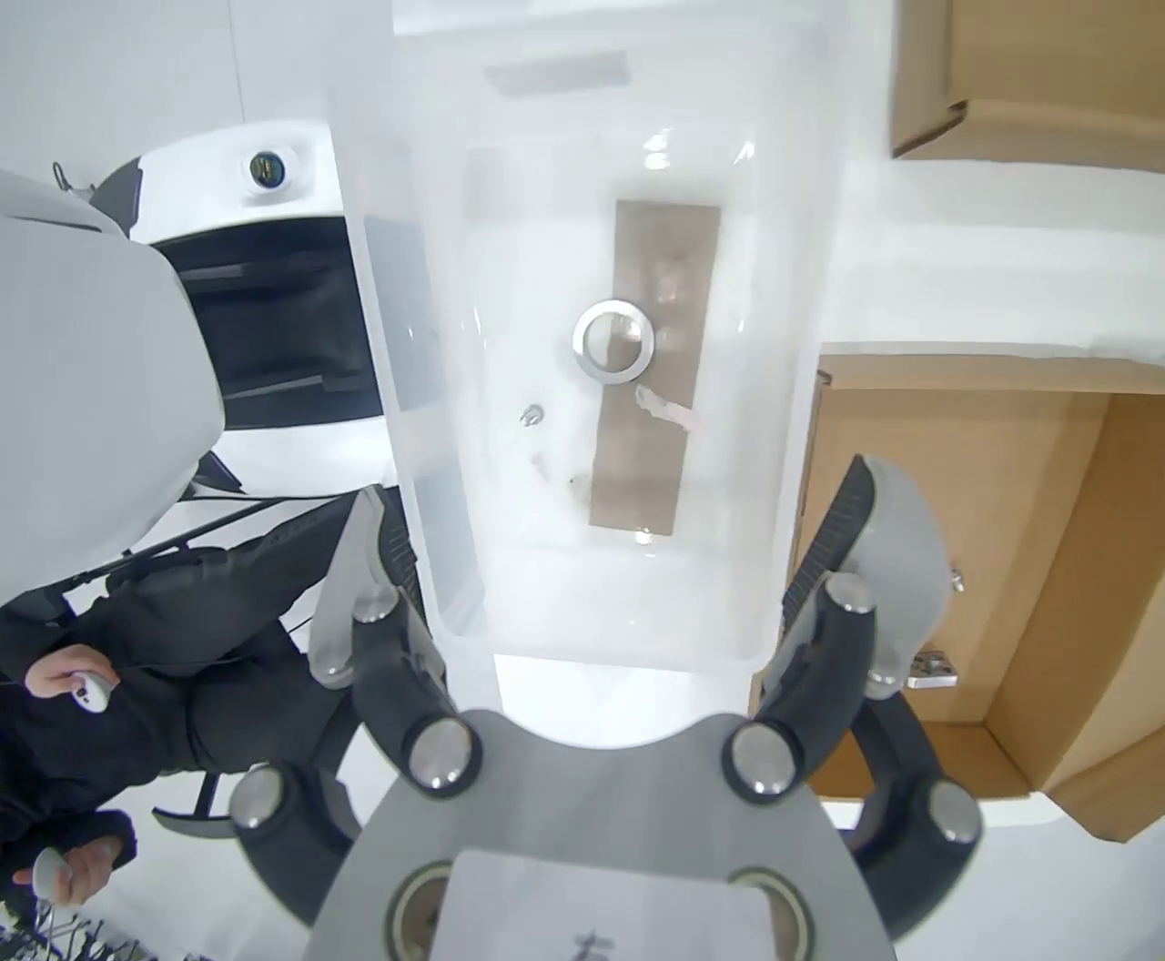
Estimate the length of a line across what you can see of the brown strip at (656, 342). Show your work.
Actual span ≈ 21.2 cm
Edges: (639, 530), (669, 203)
Apparent span = √((669 - 639)² + (530 - 203)²) = 328 px
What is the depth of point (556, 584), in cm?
35.0
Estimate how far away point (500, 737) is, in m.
0.061
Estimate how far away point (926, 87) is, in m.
0.188
